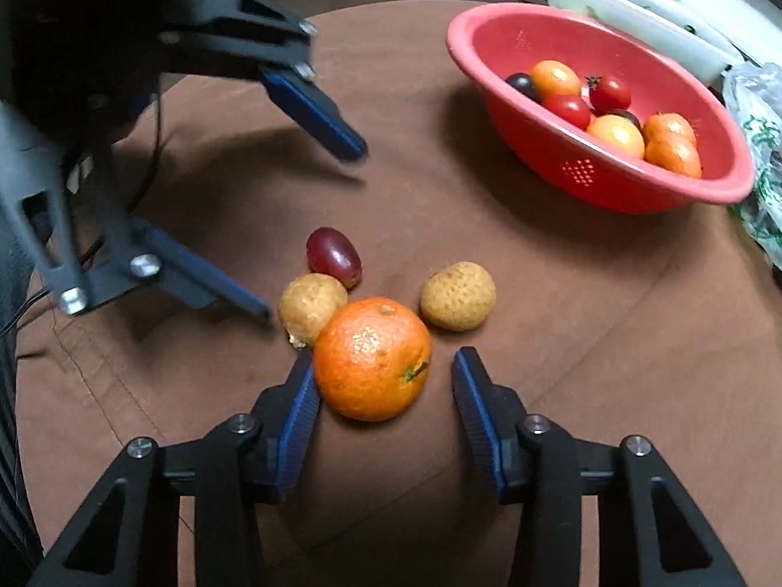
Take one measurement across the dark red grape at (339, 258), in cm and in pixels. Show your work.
Real span ≈ 2.5 cm
Edges: (307, 242), (362, 271)
Apparent span = √((362 - 307)² + (271 - 242)²) = 62 px
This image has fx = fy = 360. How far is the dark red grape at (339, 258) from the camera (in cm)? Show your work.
Depth = focal length · real span / apparent span = 360 · 2.5 / 62 = 14.5 cm
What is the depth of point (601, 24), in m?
0.193
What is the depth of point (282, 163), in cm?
18.3
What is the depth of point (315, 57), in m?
0.254
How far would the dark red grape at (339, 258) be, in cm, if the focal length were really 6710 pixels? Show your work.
Depth = focal length · real span / apparent span = 6710 · 2.5 / 62 = 270.6 cm
